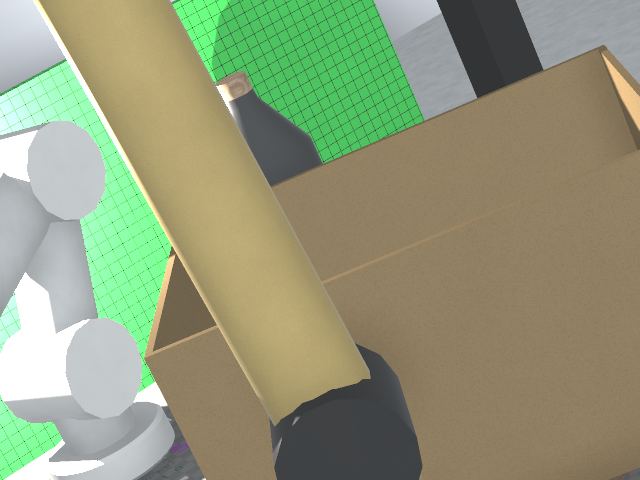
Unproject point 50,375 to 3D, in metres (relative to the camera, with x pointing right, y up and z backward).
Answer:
(-0.249, -0.125, -1.470)

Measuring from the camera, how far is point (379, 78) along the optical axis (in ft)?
6.03

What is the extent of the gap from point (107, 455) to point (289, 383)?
53.9cm

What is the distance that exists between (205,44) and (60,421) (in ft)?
1.50

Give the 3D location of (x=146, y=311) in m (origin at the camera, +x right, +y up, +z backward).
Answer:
(-0.187, -0.077, -1.716)

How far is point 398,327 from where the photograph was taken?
3.631 ft

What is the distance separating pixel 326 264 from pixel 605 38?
12.579 ft

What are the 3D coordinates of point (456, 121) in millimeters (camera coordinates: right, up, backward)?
(117, 101, -1363)

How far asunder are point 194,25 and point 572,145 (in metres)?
0.52

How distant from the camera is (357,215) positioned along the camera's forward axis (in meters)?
1.39

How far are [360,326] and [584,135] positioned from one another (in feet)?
1.19

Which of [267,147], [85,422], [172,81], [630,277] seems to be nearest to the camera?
[172,81]

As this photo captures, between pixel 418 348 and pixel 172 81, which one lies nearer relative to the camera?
pixel 172 81

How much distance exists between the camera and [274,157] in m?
1.39

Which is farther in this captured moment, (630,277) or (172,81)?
(630,277)

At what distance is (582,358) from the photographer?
1115 millimetres

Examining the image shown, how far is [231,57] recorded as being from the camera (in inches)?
68.69

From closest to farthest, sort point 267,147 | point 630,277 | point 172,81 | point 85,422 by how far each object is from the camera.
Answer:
point 172,81, point 630,277, point 267,147, point 85,422

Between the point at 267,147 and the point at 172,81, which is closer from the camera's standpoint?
the point at 172,81

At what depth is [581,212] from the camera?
1081 millimetres

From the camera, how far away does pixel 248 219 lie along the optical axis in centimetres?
96.8

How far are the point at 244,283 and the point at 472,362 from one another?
0.22 metres

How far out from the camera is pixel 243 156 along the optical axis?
97.2 cm
